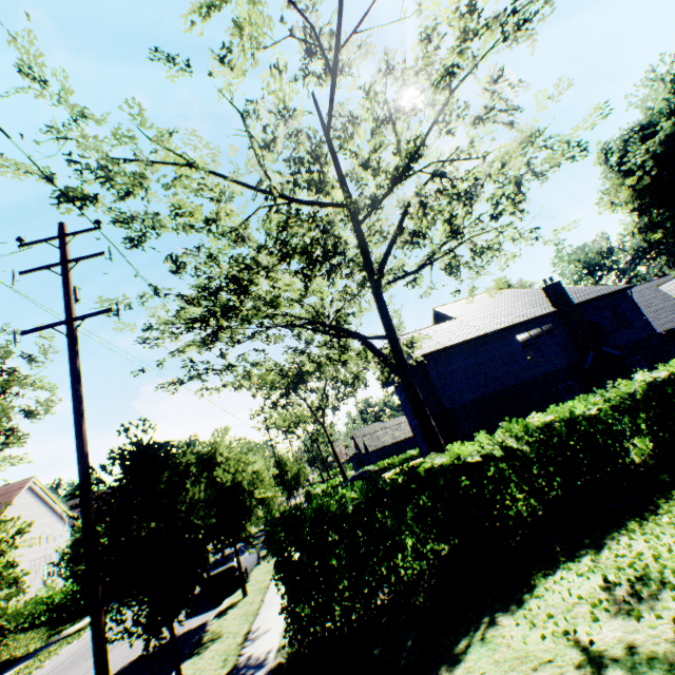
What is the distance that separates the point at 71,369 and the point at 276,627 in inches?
373

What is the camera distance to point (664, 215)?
51125mm

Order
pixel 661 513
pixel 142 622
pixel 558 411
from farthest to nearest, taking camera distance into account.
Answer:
1. pixel 558 411
2. pixel 142 622
3. pixel 661 513

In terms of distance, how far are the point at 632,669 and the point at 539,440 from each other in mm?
5822

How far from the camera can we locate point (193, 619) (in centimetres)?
1426

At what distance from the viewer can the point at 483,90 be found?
31.7ft

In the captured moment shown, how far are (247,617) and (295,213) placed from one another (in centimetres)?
1365

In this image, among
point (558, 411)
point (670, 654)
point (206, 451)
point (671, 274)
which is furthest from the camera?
point (671, 274)

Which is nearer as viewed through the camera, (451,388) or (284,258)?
(284,258)

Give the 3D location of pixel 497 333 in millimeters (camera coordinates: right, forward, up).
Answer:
(10105, 21344, 233)

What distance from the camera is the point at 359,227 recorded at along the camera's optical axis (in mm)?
9898

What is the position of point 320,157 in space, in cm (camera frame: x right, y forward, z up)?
(-44, 855, 455)

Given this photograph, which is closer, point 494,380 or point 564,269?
point 494,380

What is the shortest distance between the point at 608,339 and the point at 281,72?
24.3 m

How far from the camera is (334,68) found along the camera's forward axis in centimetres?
707

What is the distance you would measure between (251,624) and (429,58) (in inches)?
664

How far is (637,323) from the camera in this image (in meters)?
22.1

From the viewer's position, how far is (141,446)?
8.81 metres

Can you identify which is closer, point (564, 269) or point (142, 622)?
point (142, 622)

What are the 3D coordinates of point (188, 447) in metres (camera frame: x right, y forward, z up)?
(-4.65, 10.51, -3.43)

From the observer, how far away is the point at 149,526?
9.00 meters

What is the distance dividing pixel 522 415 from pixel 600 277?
2671 inches

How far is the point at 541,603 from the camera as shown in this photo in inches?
236
